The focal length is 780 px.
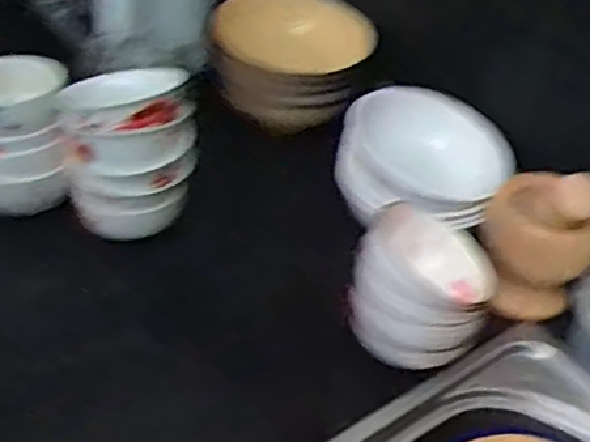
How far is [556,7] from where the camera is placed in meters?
0.786

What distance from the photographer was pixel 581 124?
87.3cm

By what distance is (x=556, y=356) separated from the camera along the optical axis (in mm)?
704

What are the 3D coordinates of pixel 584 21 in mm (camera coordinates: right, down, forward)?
(297, -205, 798)

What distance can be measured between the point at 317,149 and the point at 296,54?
178 millimetres

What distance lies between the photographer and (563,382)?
707mm

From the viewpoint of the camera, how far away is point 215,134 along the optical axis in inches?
28.54

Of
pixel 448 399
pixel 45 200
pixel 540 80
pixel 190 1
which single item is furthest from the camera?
pixel 190 1

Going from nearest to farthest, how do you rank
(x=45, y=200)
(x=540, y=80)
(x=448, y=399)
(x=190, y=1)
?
(x=448, y=399) → (x=45, y=200) → (x=540, y=80) → (x=190, y=1)

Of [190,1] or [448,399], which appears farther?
[190,1]

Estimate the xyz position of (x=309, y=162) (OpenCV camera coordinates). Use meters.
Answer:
(0.014, -0.059, 0.785)

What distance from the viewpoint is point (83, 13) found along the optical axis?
111.6 cm

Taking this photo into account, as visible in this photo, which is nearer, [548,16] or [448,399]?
[448,399]

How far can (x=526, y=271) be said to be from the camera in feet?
2.369

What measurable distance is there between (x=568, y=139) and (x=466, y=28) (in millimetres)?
191

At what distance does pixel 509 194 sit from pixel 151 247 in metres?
0.344

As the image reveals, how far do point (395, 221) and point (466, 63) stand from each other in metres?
0.269

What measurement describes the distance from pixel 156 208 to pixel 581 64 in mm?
473

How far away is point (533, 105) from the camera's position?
0.869m

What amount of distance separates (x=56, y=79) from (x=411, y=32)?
355 millimetres

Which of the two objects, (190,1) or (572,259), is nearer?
(572,259)

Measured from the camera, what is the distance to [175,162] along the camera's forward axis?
0.712 metres

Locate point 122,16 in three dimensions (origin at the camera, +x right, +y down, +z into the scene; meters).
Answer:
(-0.250, -0.297, 1.136)
